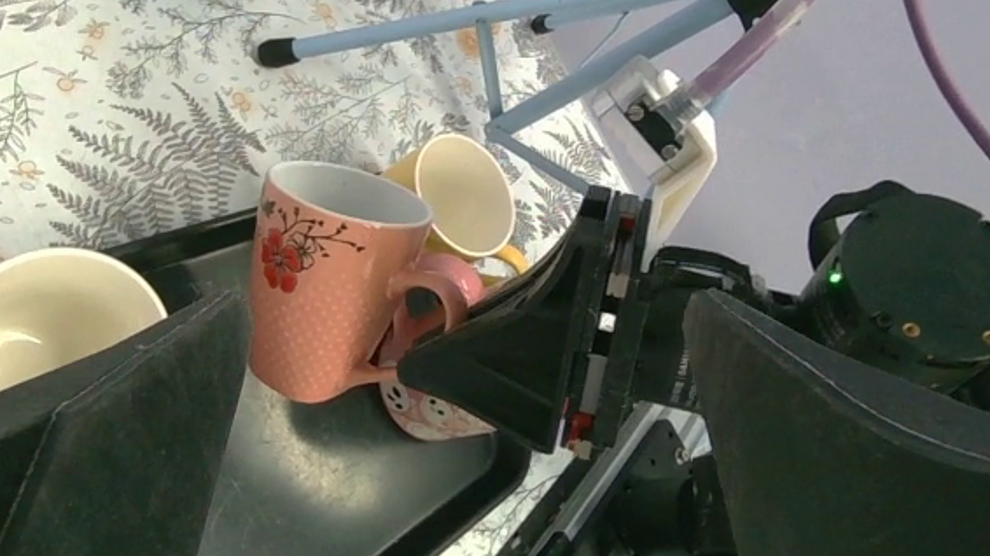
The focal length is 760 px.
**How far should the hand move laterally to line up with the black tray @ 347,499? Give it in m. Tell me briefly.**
0.081 metres to the left, roughly.

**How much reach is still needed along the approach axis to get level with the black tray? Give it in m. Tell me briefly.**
Around 0.074 metres forward.

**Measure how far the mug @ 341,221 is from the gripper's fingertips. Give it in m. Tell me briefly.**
0.181 metres, roughly.

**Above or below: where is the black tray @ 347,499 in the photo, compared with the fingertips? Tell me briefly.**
In the photo, the black tray @ 347,499 is below the fingertips.

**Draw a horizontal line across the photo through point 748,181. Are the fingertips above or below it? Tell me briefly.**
The fingertips appear below point 748,181 in the photo.

